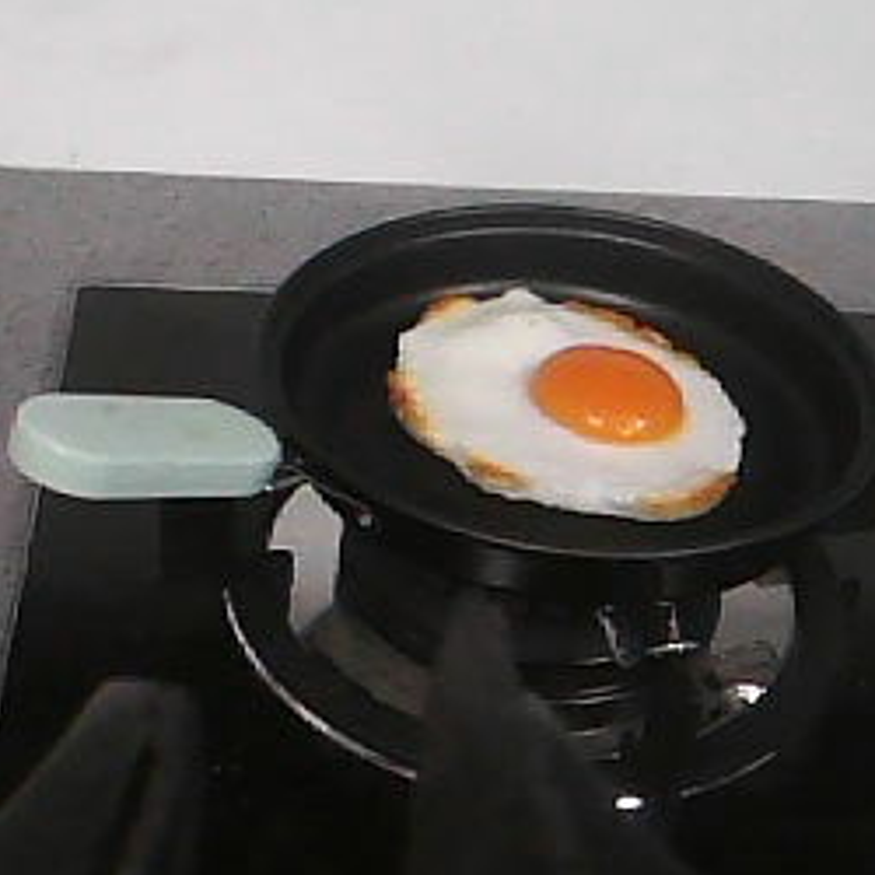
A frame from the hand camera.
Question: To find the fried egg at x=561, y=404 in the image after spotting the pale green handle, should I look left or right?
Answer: right

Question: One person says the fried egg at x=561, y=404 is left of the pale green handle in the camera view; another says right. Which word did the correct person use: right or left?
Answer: right

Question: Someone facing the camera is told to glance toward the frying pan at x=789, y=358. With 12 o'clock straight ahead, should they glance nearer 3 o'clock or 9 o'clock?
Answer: 9 o'clock

